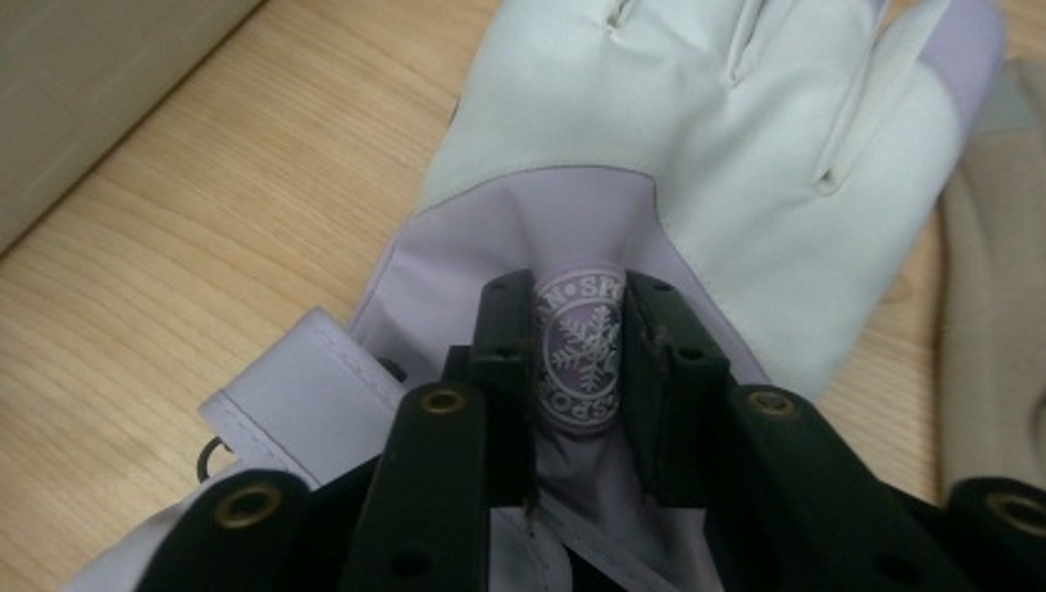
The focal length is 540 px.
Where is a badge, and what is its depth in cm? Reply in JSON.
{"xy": [580, 353], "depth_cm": 9.9}
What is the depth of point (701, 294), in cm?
12.8
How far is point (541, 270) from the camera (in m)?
0.11
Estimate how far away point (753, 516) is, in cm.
6.1
